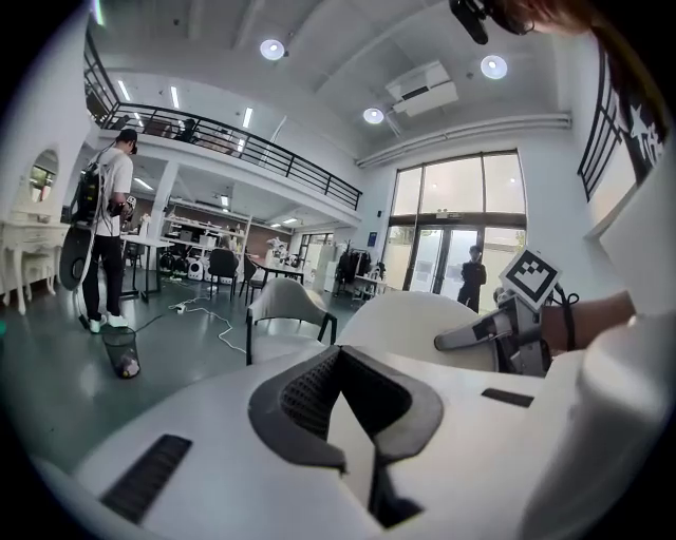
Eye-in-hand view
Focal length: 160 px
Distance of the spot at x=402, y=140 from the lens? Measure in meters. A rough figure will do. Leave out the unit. 3.8
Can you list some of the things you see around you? I can see chairs, tables, a wastebasket, a white vanity with a mirror, glass doors, ceiling lights and a couple of people.
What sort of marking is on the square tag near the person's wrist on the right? A black and white fiducial-style pattern
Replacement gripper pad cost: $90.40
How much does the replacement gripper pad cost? The replacement gripper pad costs $90.40.
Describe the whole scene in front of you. I'm in a bright, high-ceilinged indoor space with a grey-green floor and a railed upper level. A person wearing a backpack and a cap stands on the left, and another person in dark clothes stands near the tall glass doors. My gripper is in the foreground, with chairs and tables beyond it.
